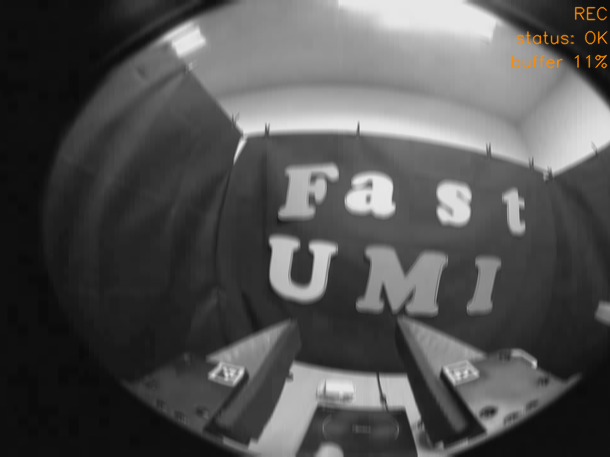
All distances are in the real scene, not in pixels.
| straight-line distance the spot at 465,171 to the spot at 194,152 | 1280 millimeters. |
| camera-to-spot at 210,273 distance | 841 millimeters. |
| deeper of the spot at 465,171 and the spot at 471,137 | The spot at 471,137. |
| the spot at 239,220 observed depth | 983 millimeters. |
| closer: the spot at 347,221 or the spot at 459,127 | The spot at 347,221. |
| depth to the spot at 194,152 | 757 millimeters. |
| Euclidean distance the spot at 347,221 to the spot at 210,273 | 675 millimeters. |
